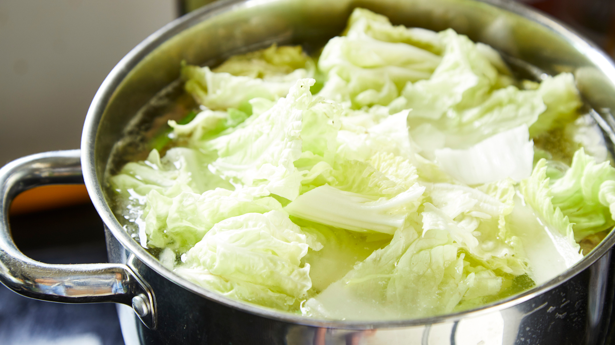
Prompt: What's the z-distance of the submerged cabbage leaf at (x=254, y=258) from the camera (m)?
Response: Roughly 0.319m

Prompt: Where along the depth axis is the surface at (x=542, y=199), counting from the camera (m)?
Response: Roughly 0.365m

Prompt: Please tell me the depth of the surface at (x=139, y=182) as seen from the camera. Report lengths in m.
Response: Roughly 0.389m

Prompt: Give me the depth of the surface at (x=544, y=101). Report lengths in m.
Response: Roughly 0.433m

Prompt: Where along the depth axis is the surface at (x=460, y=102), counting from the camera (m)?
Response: Roughly 0.431m

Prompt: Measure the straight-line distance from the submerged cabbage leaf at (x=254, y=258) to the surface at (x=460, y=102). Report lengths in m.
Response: Roughly 0.182m

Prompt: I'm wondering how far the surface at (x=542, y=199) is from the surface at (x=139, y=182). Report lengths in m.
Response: Roughly 0.216m

